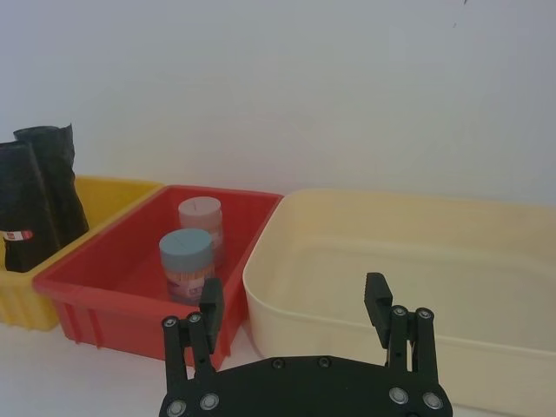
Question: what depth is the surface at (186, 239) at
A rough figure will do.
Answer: Approximately 35 cm.

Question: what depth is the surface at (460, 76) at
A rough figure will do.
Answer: Approximately 38 cm.

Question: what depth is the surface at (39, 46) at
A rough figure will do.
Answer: Approximately 54 cm.

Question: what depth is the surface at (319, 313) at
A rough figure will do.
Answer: Approximately 37 cm.

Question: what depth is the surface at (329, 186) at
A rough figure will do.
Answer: Approximately 51 cm.

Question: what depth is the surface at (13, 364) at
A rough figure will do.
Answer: Approximately 32 cm.

